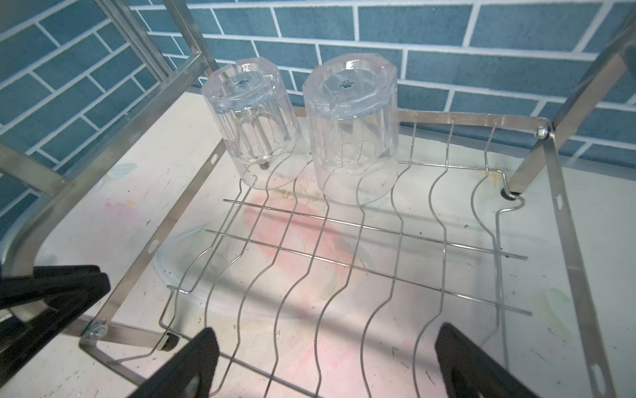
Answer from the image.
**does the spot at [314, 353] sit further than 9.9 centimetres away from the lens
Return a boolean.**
true

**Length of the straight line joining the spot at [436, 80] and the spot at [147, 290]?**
42.9 centimetres

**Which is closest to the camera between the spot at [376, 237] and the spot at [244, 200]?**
the spot at [376, 237]

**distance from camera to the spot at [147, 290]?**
27.0 centimetres

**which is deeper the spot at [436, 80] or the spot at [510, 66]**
the spot at [436, 80]

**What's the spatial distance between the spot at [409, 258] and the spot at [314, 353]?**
12.5 centimetres

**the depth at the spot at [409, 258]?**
23.0 centimetres

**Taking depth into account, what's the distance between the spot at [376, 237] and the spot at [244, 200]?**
18.6 centimetres

